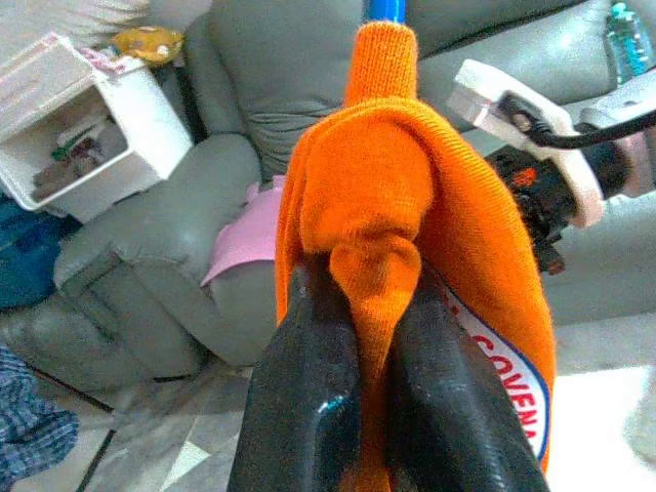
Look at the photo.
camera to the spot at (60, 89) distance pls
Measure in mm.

935 millimeters.

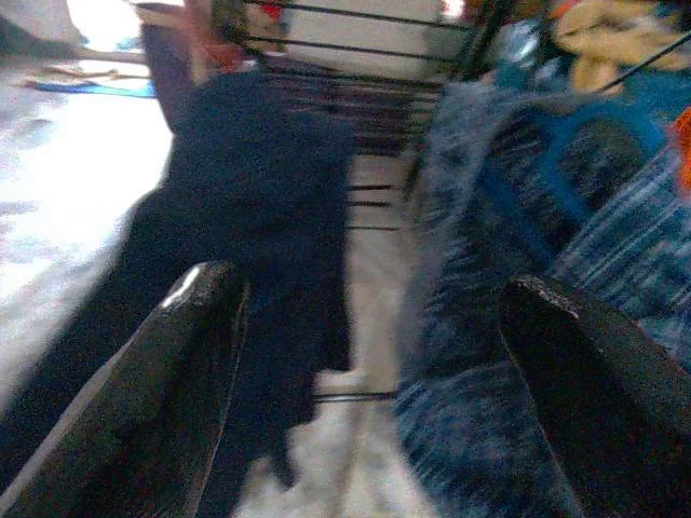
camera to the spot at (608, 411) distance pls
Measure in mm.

65 millimeters.

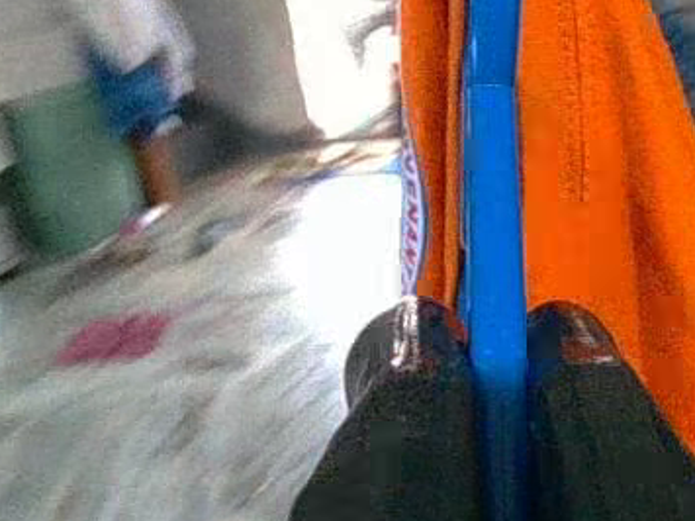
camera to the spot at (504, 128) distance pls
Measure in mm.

101 millimeters.

